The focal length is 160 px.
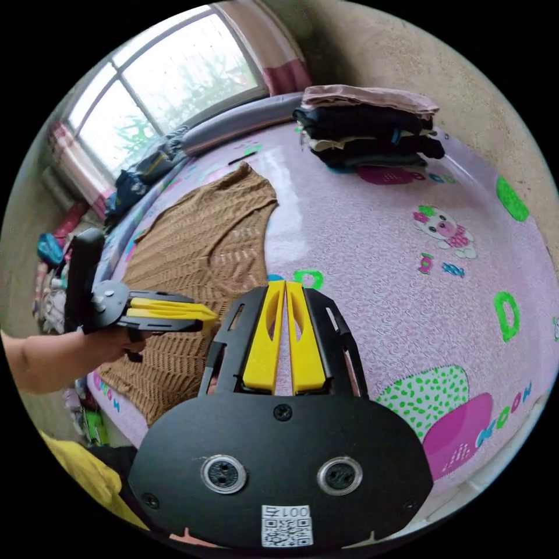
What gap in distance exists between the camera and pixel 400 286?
0.166m

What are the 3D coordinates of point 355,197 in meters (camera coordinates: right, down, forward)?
(0.135, -0.158, 0.252)

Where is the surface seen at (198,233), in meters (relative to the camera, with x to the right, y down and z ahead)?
(-0.185, -0.115, 0.332)

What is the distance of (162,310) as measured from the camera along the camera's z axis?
15.8cm

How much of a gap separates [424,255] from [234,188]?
16.72 inches

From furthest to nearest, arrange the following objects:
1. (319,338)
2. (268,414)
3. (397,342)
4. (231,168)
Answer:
1. (231,168)
2. (397,342)
3. (319,338)
4. (268,414)

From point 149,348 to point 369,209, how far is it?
46.1cm

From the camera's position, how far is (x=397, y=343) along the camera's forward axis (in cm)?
14.1

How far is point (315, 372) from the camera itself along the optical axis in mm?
62

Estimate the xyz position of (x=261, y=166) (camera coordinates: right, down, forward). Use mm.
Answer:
(-57, -355, 413)

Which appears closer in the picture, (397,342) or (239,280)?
(397,342)

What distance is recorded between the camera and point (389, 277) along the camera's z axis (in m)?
0.175

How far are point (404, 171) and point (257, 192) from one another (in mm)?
343

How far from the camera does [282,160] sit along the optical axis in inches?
15.61

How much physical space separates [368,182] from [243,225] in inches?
10.49

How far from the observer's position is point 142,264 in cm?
38.2

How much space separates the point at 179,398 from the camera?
0.177 meters

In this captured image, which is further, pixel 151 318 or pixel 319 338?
pixel 151 318

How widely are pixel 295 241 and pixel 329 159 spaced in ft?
0.739

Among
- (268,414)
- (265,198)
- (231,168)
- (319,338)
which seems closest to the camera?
(268,414)

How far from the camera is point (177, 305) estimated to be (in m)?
0.173

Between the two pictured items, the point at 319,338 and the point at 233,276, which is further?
the point at 233,276
